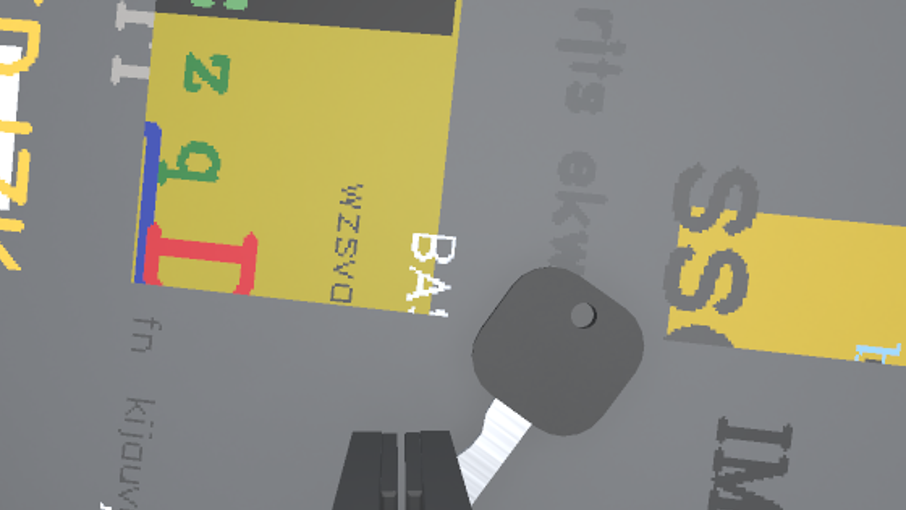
Q: In this image, how far are the gripper's fingertips from the key, in inches?
A: 1.1 inches
Q: is it lined up with the spot at pixel 664,253 within 1 inch or not
True or false?
A: False
Q: Which way should the end effector shift to line up with the spot at pixel 62,403, left or right?
A: Left
Q: How far ahead of the fingertips, along the approach axis, is the spot at pixel 664,253, in inches?
A: 0.7 inches
